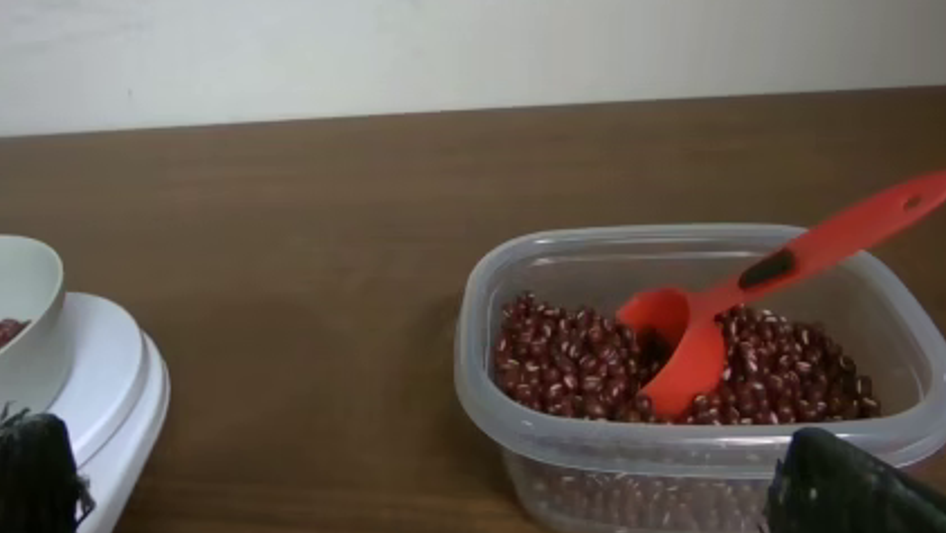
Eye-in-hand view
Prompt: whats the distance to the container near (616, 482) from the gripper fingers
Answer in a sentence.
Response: The gap from the gripper tips to the container near (616, 482) is around 0.167 m.

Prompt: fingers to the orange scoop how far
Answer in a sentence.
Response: From the end effector fingertips to the orange scoop it is 0.223 m.

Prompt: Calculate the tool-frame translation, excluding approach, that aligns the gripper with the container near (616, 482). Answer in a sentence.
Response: The in-plane displacement from the gripper axis to the container near (616, 482) amounts to 0.059 m to the right and 0.114 m down.

